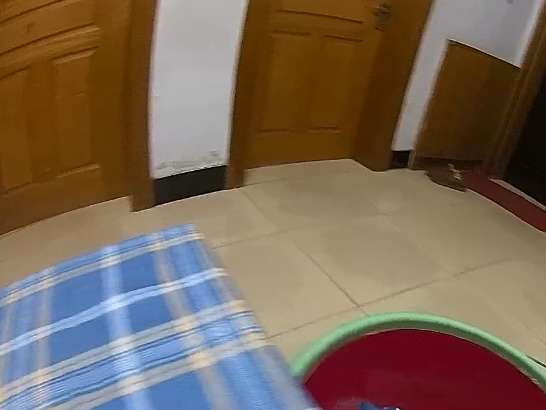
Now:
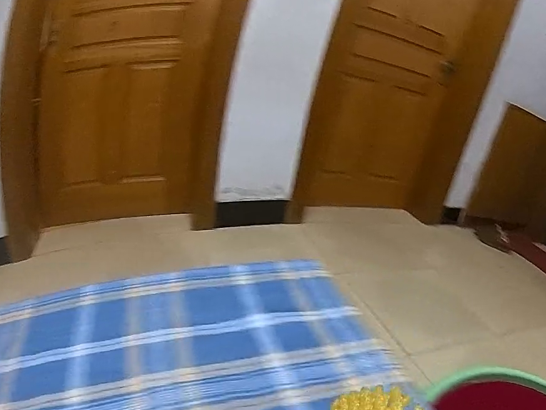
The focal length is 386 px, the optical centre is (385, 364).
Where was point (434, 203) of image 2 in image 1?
[381, 148]
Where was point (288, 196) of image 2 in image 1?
[225, 161]
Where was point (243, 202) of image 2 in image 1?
[180, 175]
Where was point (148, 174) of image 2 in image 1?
[83, 165]
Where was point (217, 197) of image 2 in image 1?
[153, 174]
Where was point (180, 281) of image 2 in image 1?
[52, 277]
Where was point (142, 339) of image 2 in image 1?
[10, 347]
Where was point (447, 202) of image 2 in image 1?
[394, 146]
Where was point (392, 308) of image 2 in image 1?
[340, 260]
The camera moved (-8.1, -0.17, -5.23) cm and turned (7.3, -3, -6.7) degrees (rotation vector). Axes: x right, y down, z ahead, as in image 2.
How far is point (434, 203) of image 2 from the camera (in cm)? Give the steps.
In image 1: (381, 148)
Lens distortion: too large to triangulate
Depth ≈ 215.4 cm
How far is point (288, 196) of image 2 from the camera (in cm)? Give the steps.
In image 1: (225, 161)
Lens distortion: too large to triangulate
Depth ≈ 163.5 cm
